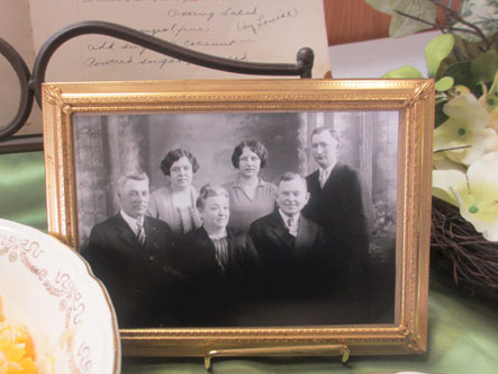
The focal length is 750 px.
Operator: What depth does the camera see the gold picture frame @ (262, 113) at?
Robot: 395 millimeters
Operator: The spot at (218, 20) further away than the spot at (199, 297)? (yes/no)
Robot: yes
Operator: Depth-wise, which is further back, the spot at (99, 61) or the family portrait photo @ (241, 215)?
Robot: the spot at (99, 61)
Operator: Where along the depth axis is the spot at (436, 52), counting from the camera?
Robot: 444 millimeters
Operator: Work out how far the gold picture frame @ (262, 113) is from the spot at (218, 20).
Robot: 113 millimeters
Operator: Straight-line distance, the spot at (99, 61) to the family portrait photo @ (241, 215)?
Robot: 155 millimeters
